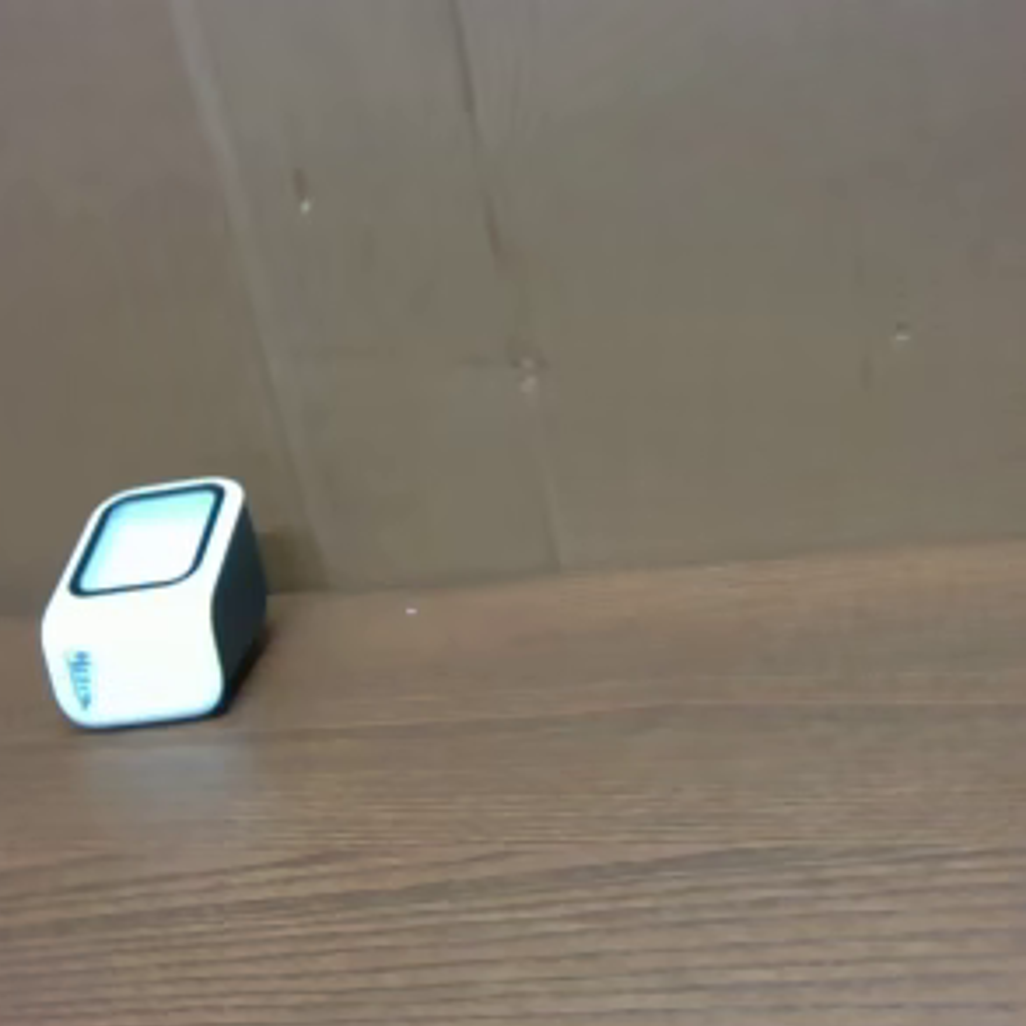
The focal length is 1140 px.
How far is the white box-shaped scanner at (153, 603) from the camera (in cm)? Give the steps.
True size ≈ 11.2 cm
Opposite edges: (46, 615), (265, 591)
Size in pixels = √((265 − 46)² + (615 − 591)²) = 220 px
Depth = focal length × true size / size in pixels = 1140 × 11.2 / 220 = 58.0 cm
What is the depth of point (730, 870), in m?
0.395
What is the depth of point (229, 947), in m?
0.404
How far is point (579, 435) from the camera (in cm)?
62.1
